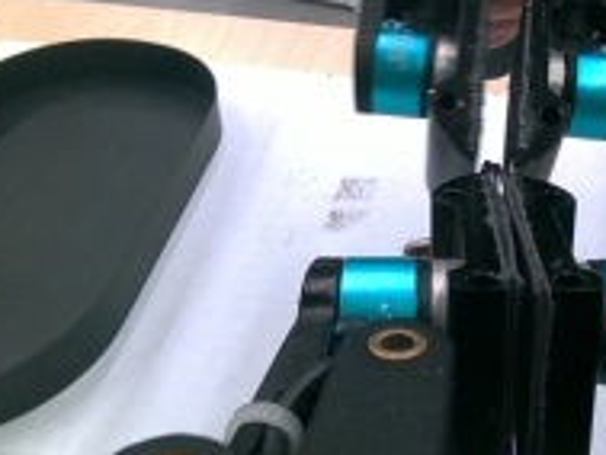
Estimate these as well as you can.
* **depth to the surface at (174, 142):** 18.3 in
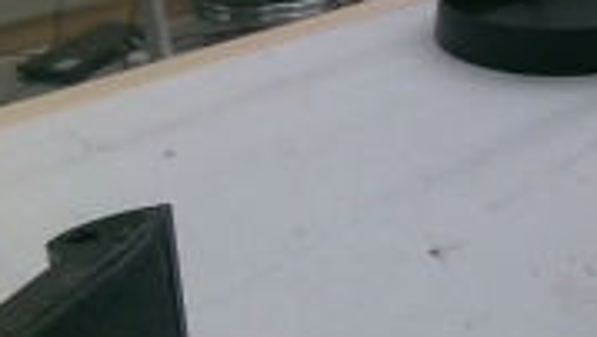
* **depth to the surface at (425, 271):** 10.6 in
